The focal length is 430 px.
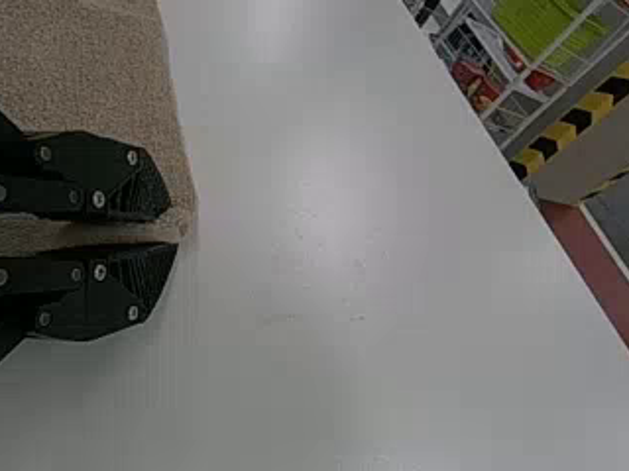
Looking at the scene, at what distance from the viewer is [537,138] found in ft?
6.953

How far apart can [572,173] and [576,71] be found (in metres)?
0.969

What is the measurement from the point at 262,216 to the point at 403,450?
0.140m

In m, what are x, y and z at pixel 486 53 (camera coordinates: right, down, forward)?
(0.879, -0.931, 2.162)

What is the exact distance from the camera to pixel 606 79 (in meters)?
1.856

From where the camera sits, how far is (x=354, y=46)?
44.1 cm

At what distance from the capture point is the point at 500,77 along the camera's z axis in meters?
2.046

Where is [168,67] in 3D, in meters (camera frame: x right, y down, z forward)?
(-0.090, -0.103, 0.261)

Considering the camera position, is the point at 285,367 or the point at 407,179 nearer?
the point at 285,367

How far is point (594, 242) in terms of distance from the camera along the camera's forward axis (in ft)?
8.522

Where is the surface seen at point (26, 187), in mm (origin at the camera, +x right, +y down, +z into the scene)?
(-82, -14, 120)

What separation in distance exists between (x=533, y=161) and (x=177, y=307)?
2388mm

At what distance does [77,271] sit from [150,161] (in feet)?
0.201

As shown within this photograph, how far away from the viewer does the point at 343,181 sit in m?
0.298

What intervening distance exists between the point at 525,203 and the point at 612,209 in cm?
336.7

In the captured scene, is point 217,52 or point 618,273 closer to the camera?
point 217,52

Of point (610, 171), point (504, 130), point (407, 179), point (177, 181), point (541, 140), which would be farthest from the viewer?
point (610, 171)

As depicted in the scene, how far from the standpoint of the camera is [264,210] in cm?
24.6

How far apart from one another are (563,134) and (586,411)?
2153 mm

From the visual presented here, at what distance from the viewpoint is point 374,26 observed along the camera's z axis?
1.645 ft

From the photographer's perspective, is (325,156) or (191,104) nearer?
(191,104)

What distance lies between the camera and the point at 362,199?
0.296m

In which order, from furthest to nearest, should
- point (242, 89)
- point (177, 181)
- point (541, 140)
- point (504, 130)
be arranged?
point (541, 140)
point (504, 130)
point (242, 89)
point (177, 181)
